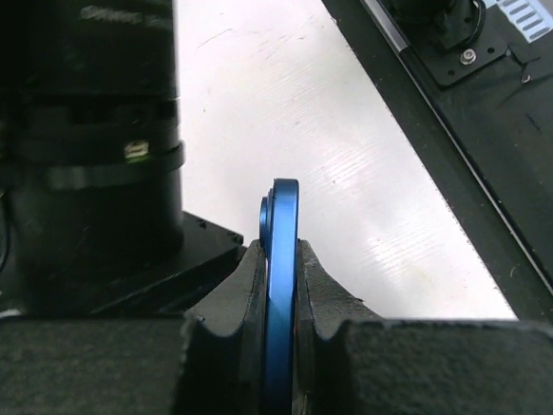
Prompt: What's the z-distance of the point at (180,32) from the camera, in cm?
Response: Its depth is about 48 centimeters.

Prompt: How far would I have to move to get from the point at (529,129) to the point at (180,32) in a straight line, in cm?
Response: 42 centimeters or so.

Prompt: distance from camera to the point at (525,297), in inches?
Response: Roughly 12 inches.

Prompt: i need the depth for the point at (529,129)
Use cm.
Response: The depth is 32 centimeters.

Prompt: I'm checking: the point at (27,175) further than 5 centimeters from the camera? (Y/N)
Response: Y

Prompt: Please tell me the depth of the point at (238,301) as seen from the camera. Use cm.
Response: The point at (238,301) sits about 9 centimeters away.

